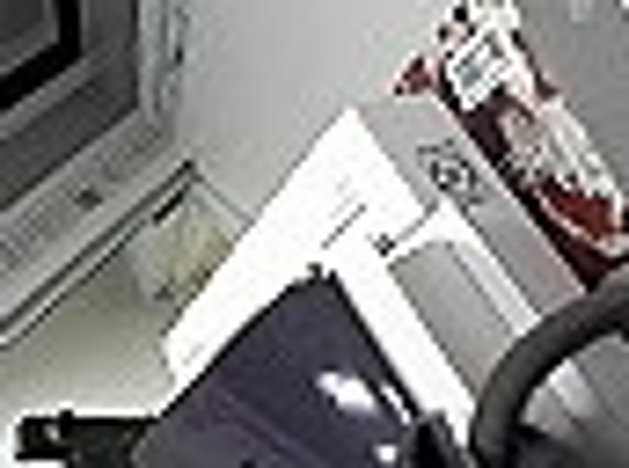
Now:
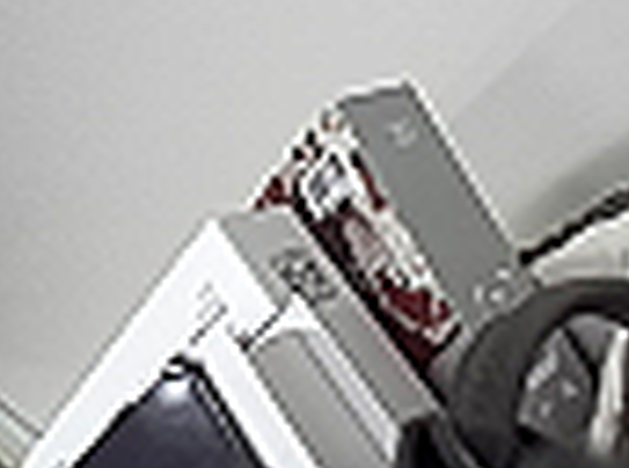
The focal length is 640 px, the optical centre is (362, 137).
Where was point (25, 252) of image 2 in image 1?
[313, 98]
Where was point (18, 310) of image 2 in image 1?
[297, 153]
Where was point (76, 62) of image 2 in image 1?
out of view
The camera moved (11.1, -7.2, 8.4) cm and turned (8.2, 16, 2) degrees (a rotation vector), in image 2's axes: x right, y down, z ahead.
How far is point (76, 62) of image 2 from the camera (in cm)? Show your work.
Same point in image 1: out of view, so can't triangulate
Depth ≈ 61.6 cm
